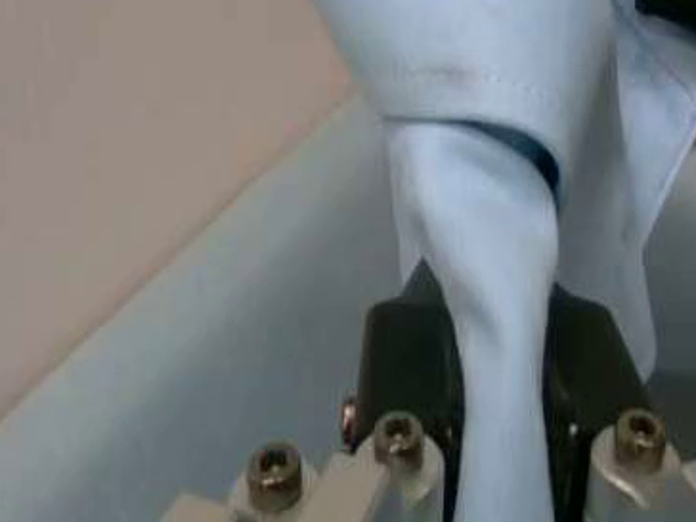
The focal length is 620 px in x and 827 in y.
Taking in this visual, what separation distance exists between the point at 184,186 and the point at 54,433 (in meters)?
0.213

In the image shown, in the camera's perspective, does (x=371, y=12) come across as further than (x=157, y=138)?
No

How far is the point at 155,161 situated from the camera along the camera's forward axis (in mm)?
600

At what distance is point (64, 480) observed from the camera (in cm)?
48.0

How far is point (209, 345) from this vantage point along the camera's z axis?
56.7 centimetres

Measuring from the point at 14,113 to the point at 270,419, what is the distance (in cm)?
28.4

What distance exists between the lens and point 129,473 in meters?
0.504

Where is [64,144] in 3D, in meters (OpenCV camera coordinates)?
(-0.232, -0.071, 0.539)

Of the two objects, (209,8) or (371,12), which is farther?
(209,8)

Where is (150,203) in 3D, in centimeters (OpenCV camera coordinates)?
(-18.1, -3.9, 59.7)

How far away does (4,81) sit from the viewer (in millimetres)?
505

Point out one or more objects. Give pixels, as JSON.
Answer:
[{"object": "cloth", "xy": [478, 87]}]

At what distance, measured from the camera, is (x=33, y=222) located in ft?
1.714

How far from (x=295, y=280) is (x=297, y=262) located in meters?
0.015

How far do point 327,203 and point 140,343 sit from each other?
0.766 ft

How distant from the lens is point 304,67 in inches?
28.72

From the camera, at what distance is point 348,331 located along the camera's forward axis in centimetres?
68.6
